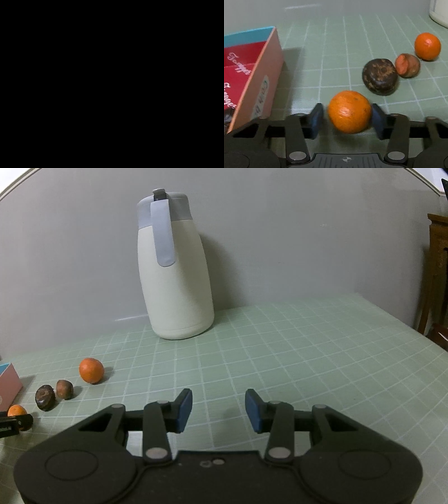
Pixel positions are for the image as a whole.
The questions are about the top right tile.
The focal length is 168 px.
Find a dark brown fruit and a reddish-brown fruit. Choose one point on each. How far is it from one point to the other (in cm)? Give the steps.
Dark brown fruit: pixel (380, 76), depth ≈ 17.7 cm
Reddish-brown fruit: pixel (408, 66), depth ≈ 18.9 cm
Difference in the image plane ≈ 3.9 cm
Depth difference = 18.9 - 17.7 = 1.2 cm
Total distance = sqrt(difference in the image plane^2 + depth difference^2) = sqrt(3.9^2 + 1.2^2) = 4.1 cm
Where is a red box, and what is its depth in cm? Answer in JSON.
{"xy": [255, 82], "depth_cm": 13.5}
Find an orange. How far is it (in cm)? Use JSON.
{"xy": [350, 111], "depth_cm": 13.1}
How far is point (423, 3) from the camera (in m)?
0.403
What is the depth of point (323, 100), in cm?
18.3
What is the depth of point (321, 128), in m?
0.153
